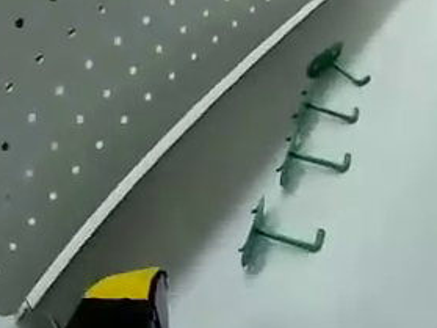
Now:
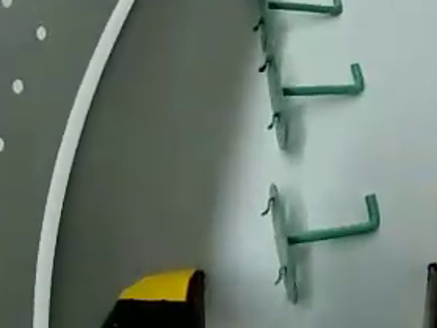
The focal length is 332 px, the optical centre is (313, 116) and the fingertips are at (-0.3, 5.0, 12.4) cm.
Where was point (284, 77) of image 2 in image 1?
[300, 149]
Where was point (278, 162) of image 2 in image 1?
[274, 191]
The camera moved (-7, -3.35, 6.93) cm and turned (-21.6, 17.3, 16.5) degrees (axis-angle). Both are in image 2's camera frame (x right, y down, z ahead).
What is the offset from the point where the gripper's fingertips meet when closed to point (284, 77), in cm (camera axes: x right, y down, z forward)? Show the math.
Same point in image 1: (300, 149)
Lens distortion: small
Corrected for the turn = (300, 149) rotated by (21.6, -17.3, -16.5) degrees = (185, 39)
Shift in x = 185 - 284 = -99 px
Pixels from centre = 185 - 313 = -128 px
Depth = (focal length * move right - pixels from centre * move ahead) / shift = (332 * (-7) - (-128) * 6.93) / (-99) = (-2324 - (-887.04)) / (-99) = -1436.96 / (-99) = 14.5 cm
Right of the camera = (x - centre x) * depth / focal length = (284 - 313) * 14.5 / 332 = -1.3 cm
Down from the camera = (y - centre y) * depth / focal length = (77 - 116) * 14.5 / 332 = -1.7 cm
Offset = (right, down, depth) - fingertips = (-1.3, -1.7, 14.5) - (-0.3, 5.0, 12.4) = (-1.0, -6.7, 2.1) cm
Would the fingertips close on that exact spot? no
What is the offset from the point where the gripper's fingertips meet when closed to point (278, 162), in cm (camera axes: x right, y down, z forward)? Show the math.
Same point in image 1: (274, 191)
Lens distortion: small
Corrected for the turn = (274, 191) rotated by (21.6, -17.3, -16.5) degrees = (174, 90)
Shift in x = 174 - 278 = -104 px
Pixels from centre = 174 - 313 = -139 px
Depth = (focal length * move right - pixels from centre * move ahead) / shift = (332 * (-7) - (-139) * 6.93) / (-104) = (-2324 - (-963.27)) / (-104) = -1360.73 / (-104) = 13.1 cm
Right of the camera = (x - centre x) * depth / focal length = (278 - 313) * 13.1 / 332 = -1.4 cm
Down from the camera = (y - centre y) * depth / focal length = (162 - 116) * 13.1 / 332 = 1.8 cm
Offset = (right, down, depth) - fingertips = (-1.4, 1.8, 13.1) - (-0.3, 5.0, 12.4) = (-1.1, -3.2, 0.7) cm
Would the fingertips close on that exact spot? no
